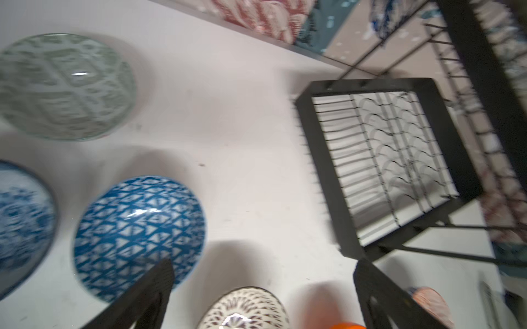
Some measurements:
(1) If the hand sits mid-frame, which side of it, left or right, has more room to spare because of the grey-green patterned bowl @ (68, 84)?
(A) right
(B) left
Solution: (A) right
(2) Cropping away the half of the image without the part of the grey-green patterned bowl @ (68, 84), which half would be kept, left or right?
(A) right
(B) left
Solution: (B) left
